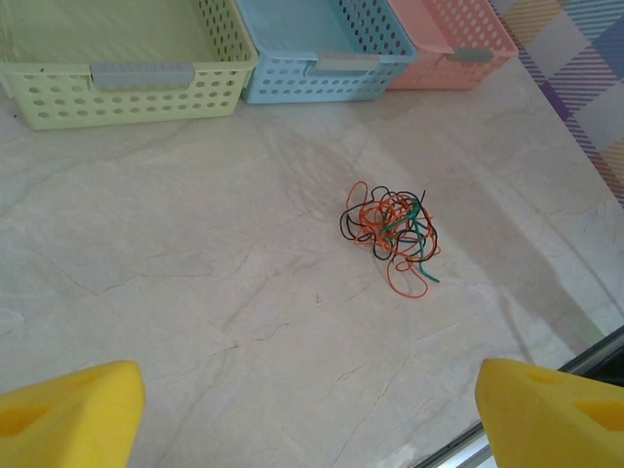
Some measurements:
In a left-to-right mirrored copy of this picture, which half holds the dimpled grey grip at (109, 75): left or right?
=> right
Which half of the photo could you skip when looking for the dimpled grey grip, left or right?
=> right
